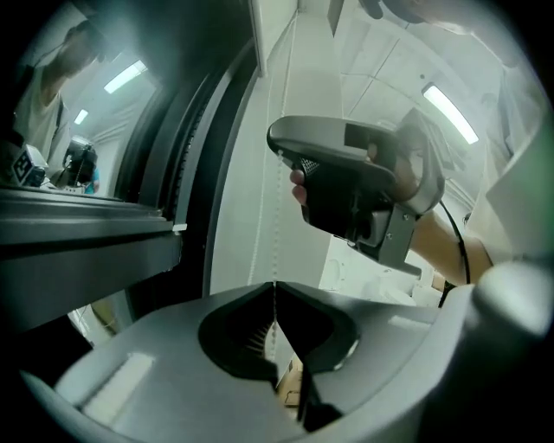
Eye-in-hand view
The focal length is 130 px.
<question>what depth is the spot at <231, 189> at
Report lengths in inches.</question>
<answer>9.8 inches.</answer>
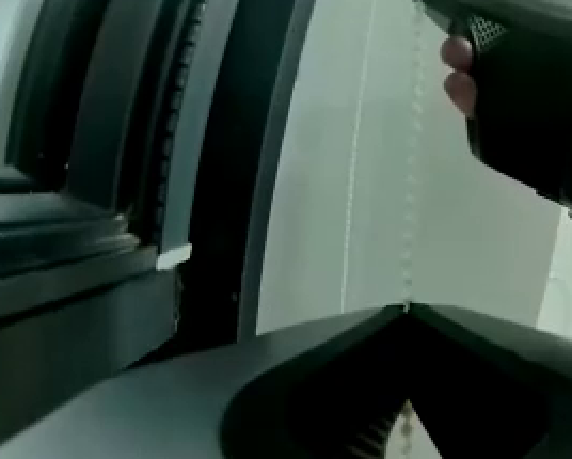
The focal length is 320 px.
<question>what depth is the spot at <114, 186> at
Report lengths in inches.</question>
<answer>8.6 inches.</answer>
